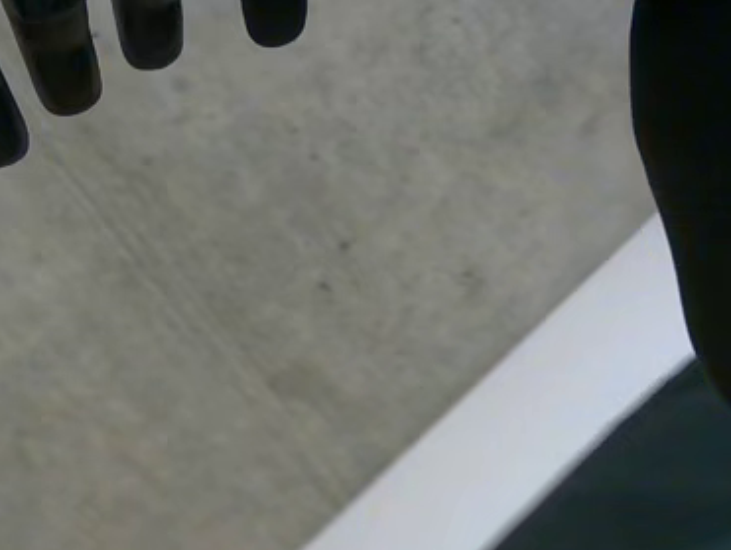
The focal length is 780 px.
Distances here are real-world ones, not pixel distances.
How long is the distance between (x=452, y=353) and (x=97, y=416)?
0.30m

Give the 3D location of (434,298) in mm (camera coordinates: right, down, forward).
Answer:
(59, 22, 686)

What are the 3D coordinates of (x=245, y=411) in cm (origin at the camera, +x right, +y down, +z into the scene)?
(-9.7, 10.9, 61.1)

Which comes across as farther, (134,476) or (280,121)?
(280,121)

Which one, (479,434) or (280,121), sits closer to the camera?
(479,434)

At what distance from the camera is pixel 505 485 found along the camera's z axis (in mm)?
466

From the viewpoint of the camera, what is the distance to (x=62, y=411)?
0.56 meters

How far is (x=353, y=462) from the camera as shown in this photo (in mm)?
637

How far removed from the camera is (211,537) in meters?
0.59

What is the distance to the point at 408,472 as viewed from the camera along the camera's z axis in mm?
601

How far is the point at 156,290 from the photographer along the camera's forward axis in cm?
60.1

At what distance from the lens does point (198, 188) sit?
0.63m

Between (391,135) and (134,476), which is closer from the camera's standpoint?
(134,476)

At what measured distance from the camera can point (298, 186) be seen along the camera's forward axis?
2.155ft

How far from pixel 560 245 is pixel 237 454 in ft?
1.17

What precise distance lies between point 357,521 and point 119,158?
339mm

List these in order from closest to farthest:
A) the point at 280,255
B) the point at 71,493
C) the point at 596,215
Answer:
the point at 71,493
the point at 280,255
the point at 596,215

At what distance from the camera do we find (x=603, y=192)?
767 mm

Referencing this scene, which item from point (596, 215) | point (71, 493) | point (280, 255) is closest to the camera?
point (71, 493)

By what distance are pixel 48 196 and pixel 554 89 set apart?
0.47 metres

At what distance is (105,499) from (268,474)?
12.9 centimetres

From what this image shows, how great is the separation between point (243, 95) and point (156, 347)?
0.733ft

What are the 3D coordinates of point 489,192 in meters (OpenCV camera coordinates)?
(0.111, -0.074, 0.722)
